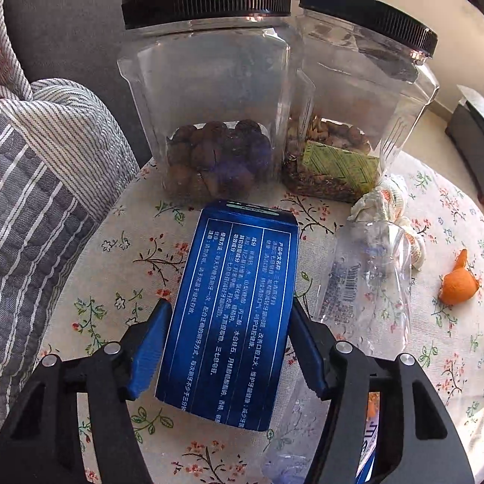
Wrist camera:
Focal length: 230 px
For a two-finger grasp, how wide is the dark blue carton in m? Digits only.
0.05

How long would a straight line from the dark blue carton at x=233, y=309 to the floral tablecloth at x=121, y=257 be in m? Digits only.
0.10

